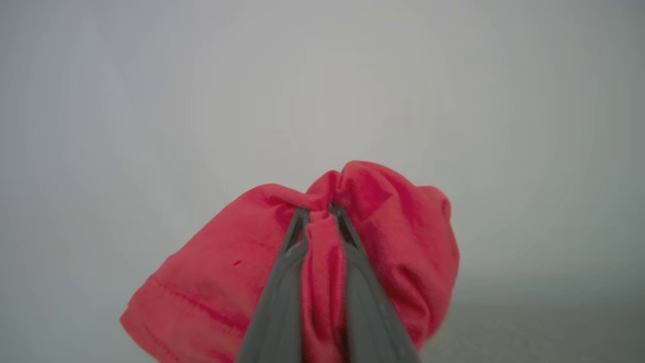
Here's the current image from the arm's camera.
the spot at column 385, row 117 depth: 16 inches
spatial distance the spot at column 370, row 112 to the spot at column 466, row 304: 15 inches
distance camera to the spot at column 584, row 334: 13 inches
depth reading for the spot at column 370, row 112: 16 inches
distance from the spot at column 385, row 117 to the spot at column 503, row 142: 7 inches
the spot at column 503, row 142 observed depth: 15 inches
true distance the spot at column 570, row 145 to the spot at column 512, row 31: 8 inches
